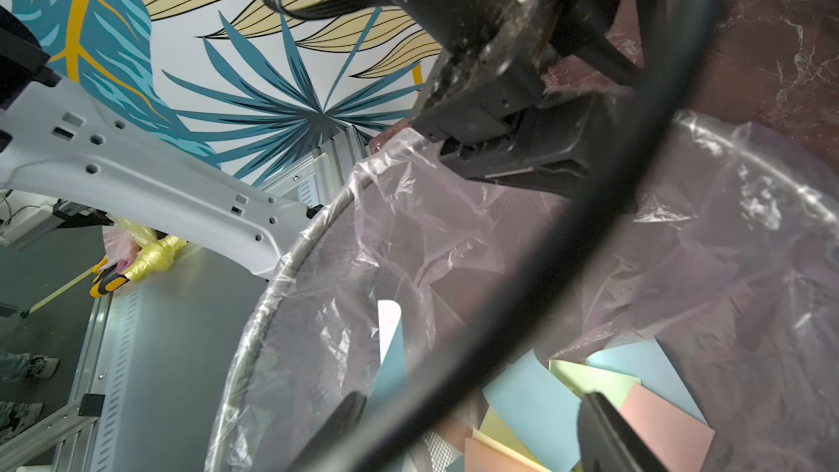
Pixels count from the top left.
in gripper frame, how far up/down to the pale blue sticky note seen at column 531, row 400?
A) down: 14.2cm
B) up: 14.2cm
A) down: 14.2cm
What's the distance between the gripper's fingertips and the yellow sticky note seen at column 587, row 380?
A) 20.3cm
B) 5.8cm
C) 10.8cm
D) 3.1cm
A) 20.3cm
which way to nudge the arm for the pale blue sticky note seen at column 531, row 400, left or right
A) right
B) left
A) right
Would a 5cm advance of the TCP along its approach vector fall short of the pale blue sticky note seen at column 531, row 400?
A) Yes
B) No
A) Yes
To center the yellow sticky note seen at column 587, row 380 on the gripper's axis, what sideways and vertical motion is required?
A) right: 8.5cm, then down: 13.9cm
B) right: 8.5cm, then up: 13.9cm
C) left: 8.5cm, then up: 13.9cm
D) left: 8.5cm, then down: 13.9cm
A) right: 8.5cm, then down: 13.9cm
